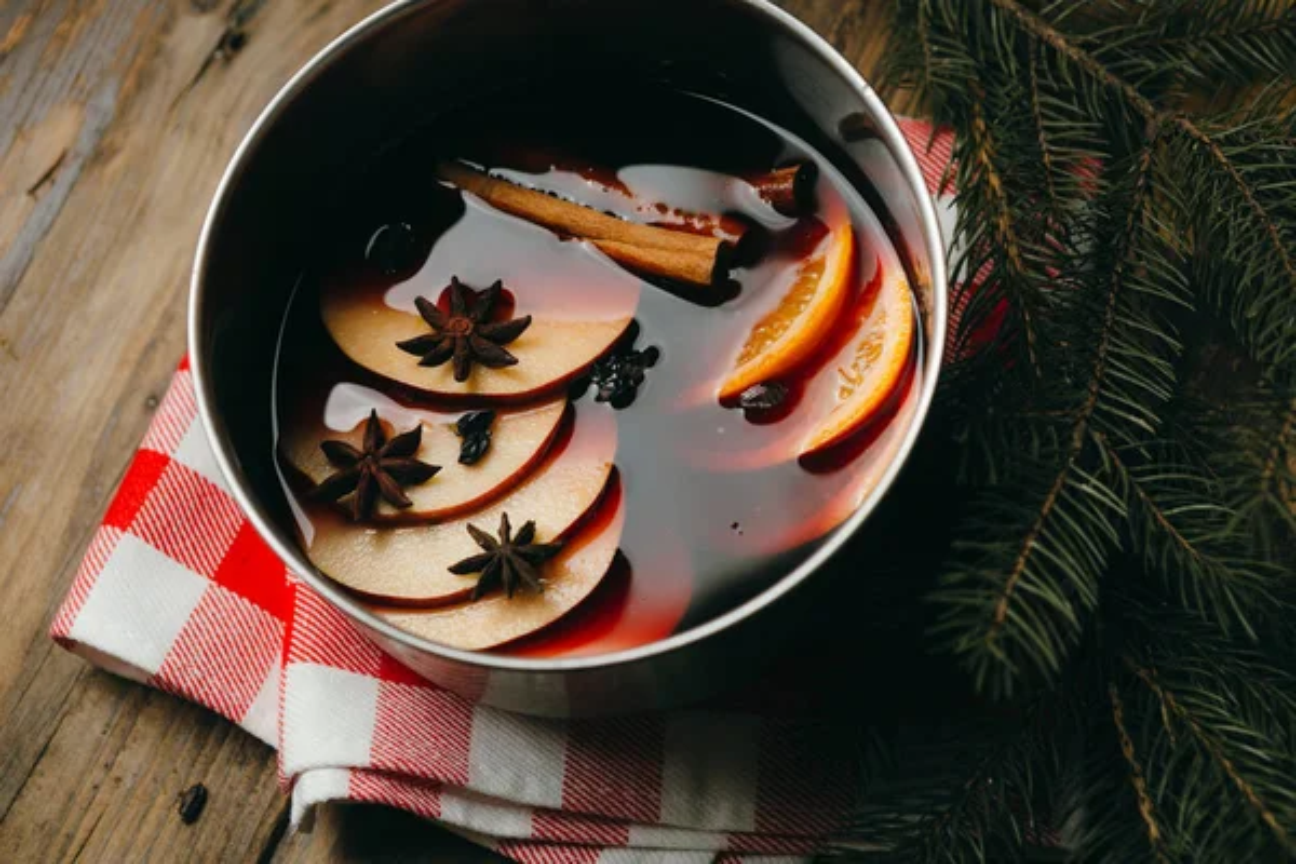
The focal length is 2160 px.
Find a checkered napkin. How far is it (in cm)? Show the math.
Location: (409, 726)
Edges: (85, 571), (837, 830)
Size in the image = √((837 - 85)² + (830 - 571)²) = 795 px
Real size ≈ 18.6 cm
Distance from the camera = focal length · real size / size in the image = 2160 · 18.6 / 795 = 50.5 cm
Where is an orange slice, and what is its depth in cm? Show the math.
Location: (869, 361)
Edges: (817, 452), (906, 279)
Size in the image = √((906 - 817)² + (452 - 279)²) = 195 px
Real size ≈ 4.4 cm
Distance from the camera = focal length · real size / size in the image = 2160 · 4.4 / 195 = 48.7 cm
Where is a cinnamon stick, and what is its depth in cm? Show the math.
Location: (597, 227)
Edges: (437, 171), (718, 271)
Size in the image = √((718 - 437)² + (271 - 171)²) = 298 px
Real size ≈ 7.0 cm
Distance from the camera = focal length · real size / size in the image = 2160 · 7.0 / 298 = 50.7 cm
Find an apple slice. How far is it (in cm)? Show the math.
Location: (452, 541)
Edges: (333, 579), (614, 456)
Size in the image = √((614 - 333)² + (579 - 456)²) = 307 px
Real size ≈ 6.9 cm
Distance from the camera = focal length · real size / size in the image = 2160 · 6.9 / 307 = 48.5 cm
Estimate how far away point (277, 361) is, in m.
0.513
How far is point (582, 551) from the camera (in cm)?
48.3
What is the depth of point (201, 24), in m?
0.579
